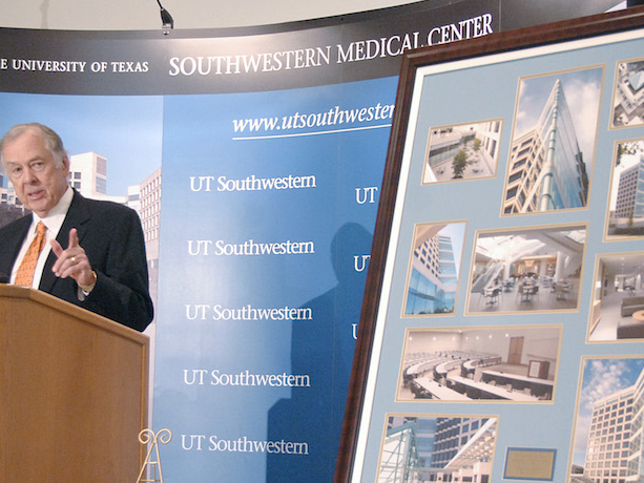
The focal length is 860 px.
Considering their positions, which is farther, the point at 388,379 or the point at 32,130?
the point at 32,130

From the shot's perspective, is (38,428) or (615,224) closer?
(615,224)

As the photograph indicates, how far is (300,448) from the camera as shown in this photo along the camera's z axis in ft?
11.8

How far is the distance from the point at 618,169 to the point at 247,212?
2581mm

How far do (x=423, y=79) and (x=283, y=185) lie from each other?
85.3 inches

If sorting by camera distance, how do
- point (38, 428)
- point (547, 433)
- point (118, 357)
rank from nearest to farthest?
point (547, 433) < point (38, 428) < point (118, 357)

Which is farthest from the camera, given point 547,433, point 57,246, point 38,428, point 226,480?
point 226,480

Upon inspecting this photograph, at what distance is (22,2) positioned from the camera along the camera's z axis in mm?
4830

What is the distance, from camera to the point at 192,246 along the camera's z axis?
3889 millimetres

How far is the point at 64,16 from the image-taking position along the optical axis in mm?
4770

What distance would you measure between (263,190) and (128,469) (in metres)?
1.81

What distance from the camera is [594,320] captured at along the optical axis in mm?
1343

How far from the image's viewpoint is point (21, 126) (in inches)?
155

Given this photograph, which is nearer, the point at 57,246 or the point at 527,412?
the point at 527,412

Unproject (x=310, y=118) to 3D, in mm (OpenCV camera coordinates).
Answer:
(-51, -549, 3823)

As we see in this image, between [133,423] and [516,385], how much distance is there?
1.28 metres

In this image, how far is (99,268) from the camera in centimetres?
350

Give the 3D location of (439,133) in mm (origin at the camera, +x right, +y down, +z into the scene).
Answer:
(221, -203, 1617)

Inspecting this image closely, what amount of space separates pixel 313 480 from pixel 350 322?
0.67m

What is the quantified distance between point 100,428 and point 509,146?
123 centimetres

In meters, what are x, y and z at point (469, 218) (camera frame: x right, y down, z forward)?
(0.26, -0.04, 1.52)

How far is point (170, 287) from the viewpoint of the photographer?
12.8 ft

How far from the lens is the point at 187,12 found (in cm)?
459
